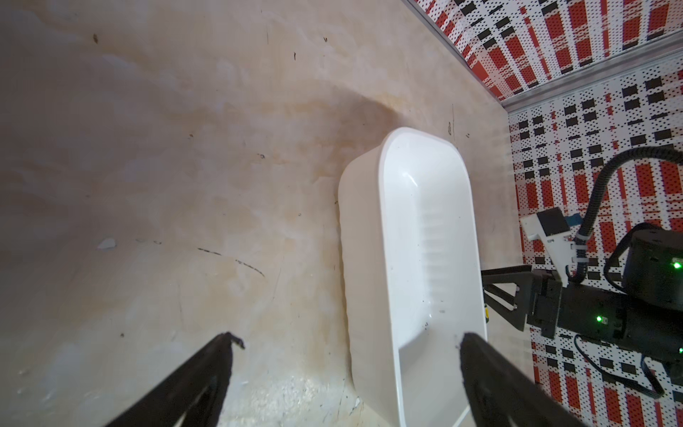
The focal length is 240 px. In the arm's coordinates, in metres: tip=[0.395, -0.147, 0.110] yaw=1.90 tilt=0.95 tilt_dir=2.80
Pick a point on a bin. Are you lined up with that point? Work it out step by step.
Bin: pixel (369, 228)
Where the gripper would land, going straight down: (250, 313)
Error right in the image ≈ 0.067 m
Error up in the image ≈ 0.055 m
Image right, in the arm's axes = (cos(yaw), sin(yaw)) = (cos(1.90), sin(1.90)) = (-0.323, 0.946)
Image up, in the arm's axes = (-sin(yaw), cos(yaw)) = (-0.946, -0.323)
Move = error right × image right + error up × image up = 0.067 × (-0.323, 0.946) + 0.055 × (-0.946, -0.323) = (-0.074, 0.046) m
New position = tip + move = (0.395, -0.147) + (-0.074, 0.046) = (0.321, -0.101) m
Length of the move = √((-0.074)² + 0.046²) = 0.087 m
Lined up (within 0.02 m)? 0.087 ≥ 0.02, so no
